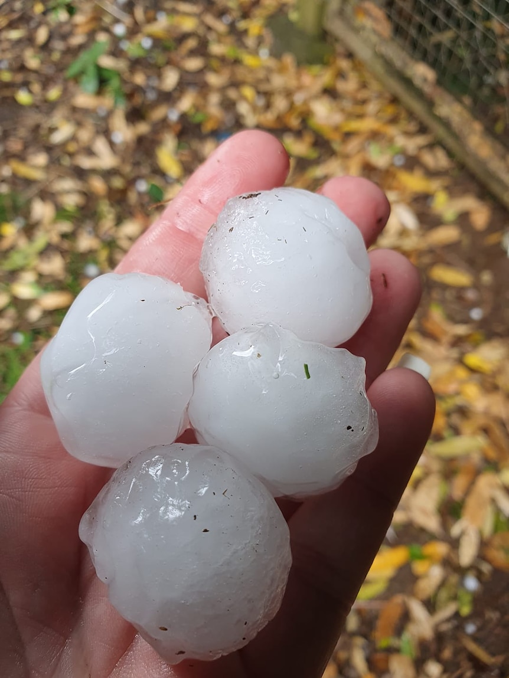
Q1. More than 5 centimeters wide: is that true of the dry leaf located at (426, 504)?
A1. no

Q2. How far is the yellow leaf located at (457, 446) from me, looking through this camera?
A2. approximately 90.4 centimeters

